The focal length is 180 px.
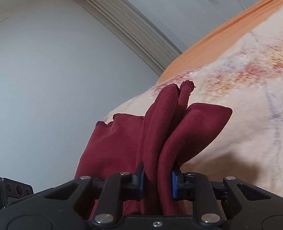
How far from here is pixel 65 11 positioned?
2258 millimetres

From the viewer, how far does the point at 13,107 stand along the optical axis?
1.43 m

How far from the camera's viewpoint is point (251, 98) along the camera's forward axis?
254mm

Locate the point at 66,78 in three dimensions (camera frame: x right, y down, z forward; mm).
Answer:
(-849, -413, 1914)

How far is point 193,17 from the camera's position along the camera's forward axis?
2.11 m

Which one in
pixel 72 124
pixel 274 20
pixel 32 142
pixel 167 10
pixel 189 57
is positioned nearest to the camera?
pixel 274 20

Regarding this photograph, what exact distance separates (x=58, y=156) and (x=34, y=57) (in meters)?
1.14

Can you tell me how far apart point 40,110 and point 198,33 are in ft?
7.08

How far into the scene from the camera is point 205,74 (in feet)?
1.44

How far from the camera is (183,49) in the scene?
251.1cm

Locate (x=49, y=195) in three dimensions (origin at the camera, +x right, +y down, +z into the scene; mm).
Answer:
(-44, 36, 71)

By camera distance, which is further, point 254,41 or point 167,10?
point 167,10

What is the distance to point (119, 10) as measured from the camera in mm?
2398

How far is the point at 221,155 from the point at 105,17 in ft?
9.47

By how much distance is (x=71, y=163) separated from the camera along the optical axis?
159.7 cm

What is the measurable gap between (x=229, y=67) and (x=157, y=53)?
2461mm

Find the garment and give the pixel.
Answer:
[165,134]

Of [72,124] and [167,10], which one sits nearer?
[72,124]
